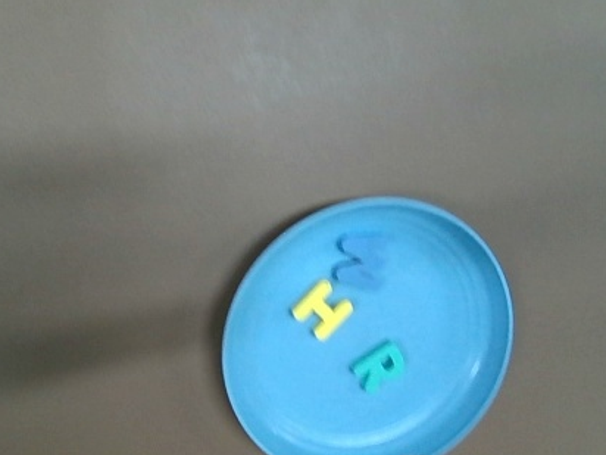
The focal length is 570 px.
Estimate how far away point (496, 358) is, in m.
0.392
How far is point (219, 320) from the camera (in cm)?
37.4
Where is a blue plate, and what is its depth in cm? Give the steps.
Pixel: (366, 345)
Edges: (232, 406), (502, 271)
Apparent span = √((502 - 232)² + (406 - 271)²) = 302 px
True span ≈ 19.7 cm
Distance = focal length × true span / apparent span = 570 × 19.7 / 302 = 37.2 cm
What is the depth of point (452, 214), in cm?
38.5
